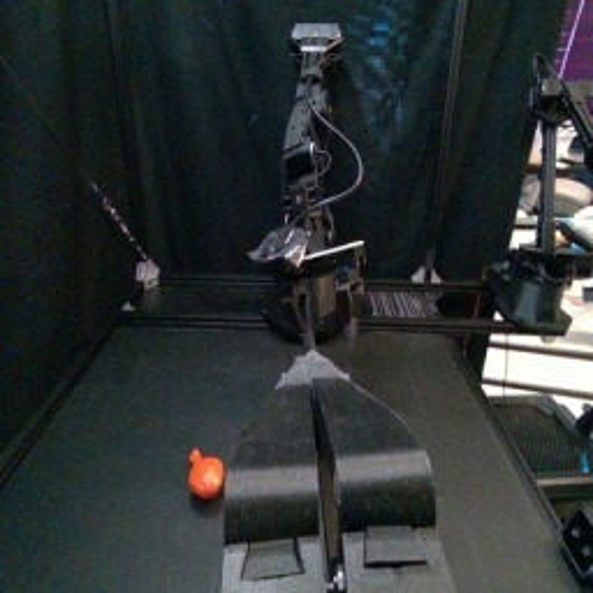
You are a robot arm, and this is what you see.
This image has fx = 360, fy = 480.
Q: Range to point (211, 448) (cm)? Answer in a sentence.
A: From the lens, point (211, 448) is about 55.7 cm away.
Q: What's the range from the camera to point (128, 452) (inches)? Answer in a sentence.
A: Relative to the camera, point (128, 452) sits at a depth of 22.0 in.
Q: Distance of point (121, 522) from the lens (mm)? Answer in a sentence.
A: Seen from the camera, point (121, 522) lies at a depth of 466 mm.
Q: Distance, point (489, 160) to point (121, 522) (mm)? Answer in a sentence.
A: A string stretched from point (489, 160) to point (121, 522) would measure 1008 mm.
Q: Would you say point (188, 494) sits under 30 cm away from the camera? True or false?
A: False.
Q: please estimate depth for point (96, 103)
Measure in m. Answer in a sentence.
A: The camera sees point (96, 103) at a depth of 0.812 m.
